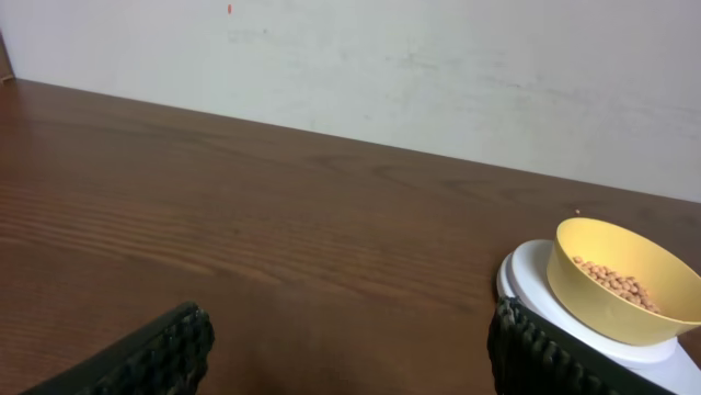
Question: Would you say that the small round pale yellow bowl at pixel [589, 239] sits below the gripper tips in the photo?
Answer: no

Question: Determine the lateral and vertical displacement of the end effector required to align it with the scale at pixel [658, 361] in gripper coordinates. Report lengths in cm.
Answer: 23.9 right, then 16.3 down

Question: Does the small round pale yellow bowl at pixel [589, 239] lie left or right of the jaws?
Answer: right

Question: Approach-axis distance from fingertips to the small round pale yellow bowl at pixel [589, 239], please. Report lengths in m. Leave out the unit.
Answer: 0.220

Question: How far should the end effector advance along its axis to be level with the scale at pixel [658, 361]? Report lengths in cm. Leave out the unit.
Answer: 12.1

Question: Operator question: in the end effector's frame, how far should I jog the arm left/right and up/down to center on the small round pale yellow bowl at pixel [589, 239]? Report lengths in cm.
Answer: 23.0 right, then 11.5 down

